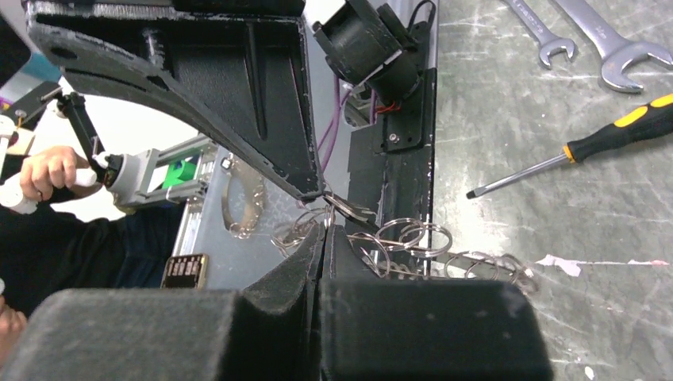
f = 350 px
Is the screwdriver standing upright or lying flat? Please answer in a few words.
It is lying flat.
closer one? the surface at (117,53) / the black-and-yellow screwdriver @ (587,147)
Use a full sentence.
Comparing how far the surface at (117,53) and the black-and-yellow screwdriver @ (587,147) are from the camera, the nearer is the surface at (117,53).
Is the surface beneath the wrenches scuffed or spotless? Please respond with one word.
Scuffed
How far away does the surface at (510,39) sit from the point where this was shot? Answer in meters. Use a full sentence.
Seen from the camera, the surface at (510,39) lies at a depth of 0.402 m.
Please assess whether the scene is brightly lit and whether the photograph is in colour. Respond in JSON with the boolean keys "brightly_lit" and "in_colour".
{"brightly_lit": true, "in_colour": true}
I want to know how far the surface at (510,59) is from the camera. Answer in meters. Use a full sentence.
Seen from the camera, the surface at (510,59) lies at a depth of 0.393 m.
